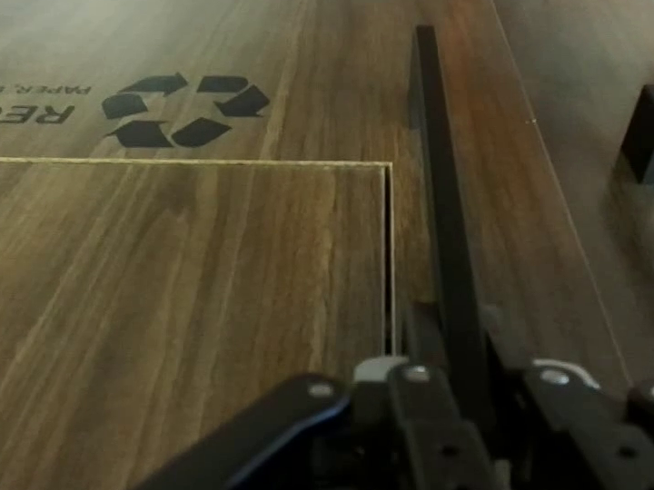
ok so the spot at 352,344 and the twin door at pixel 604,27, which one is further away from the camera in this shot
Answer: the twin door at pixel 604,27
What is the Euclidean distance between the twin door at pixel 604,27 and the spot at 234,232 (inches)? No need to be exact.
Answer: about 13 in
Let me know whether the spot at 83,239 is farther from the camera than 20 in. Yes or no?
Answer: no
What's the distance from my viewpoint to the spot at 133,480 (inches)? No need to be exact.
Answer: about 6 in
